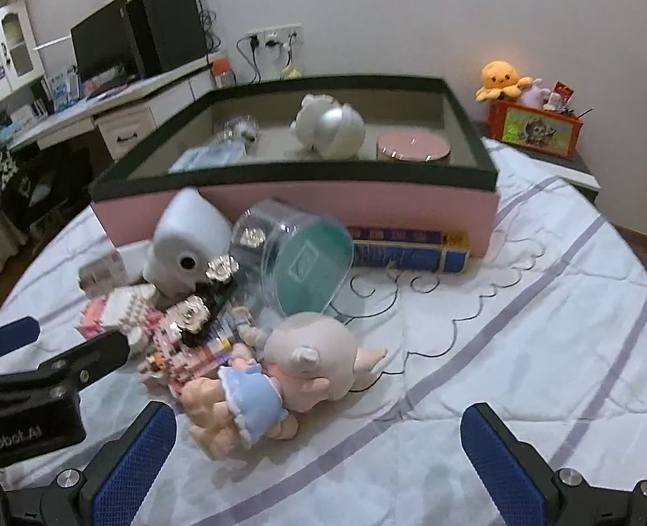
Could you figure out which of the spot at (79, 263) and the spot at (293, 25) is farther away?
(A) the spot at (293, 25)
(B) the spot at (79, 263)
A
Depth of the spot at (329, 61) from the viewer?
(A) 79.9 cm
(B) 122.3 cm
B
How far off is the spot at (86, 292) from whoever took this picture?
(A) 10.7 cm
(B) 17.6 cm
B
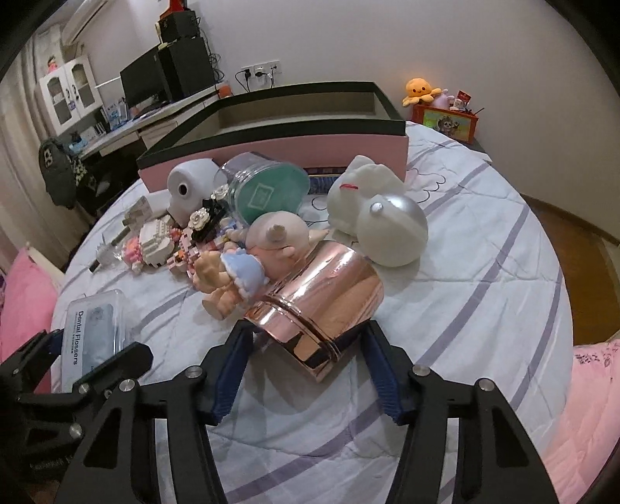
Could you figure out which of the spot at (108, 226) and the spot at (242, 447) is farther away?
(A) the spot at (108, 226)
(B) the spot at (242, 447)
A
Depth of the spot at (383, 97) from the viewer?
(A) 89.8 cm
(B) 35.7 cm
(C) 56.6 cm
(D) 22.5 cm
D
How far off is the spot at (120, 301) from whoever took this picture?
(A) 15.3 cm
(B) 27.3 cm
A
